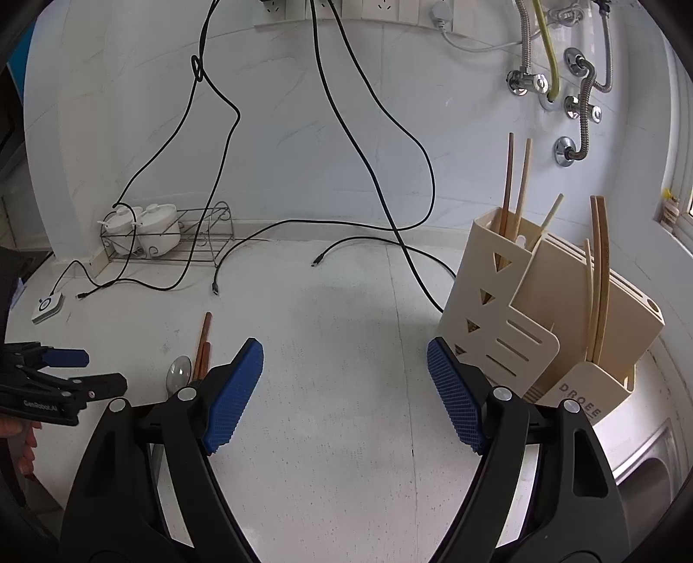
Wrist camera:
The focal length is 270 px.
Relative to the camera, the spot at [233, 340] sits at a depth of 30.2cm.
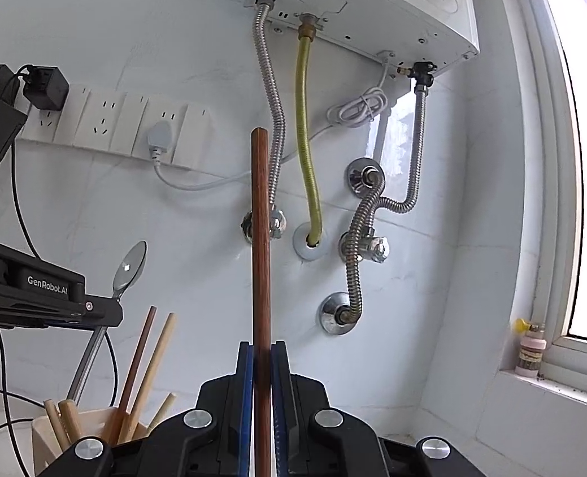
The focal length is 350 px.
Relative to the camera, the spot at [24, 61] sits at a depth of 35.5cm.
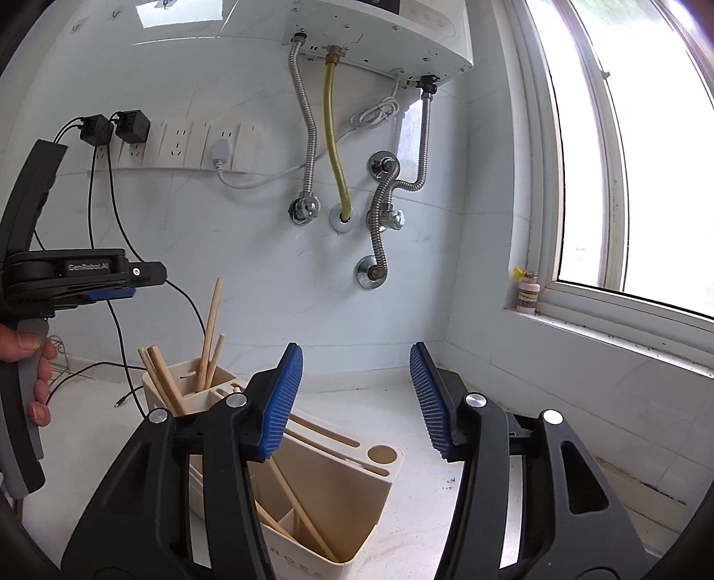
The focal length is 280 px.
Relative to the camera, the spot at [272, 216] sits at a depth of 44.5cm.
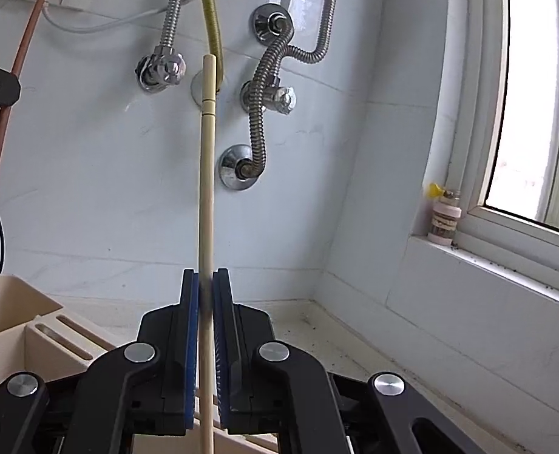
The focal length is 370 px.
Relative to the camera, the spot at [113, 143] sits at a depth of 40.8cm.
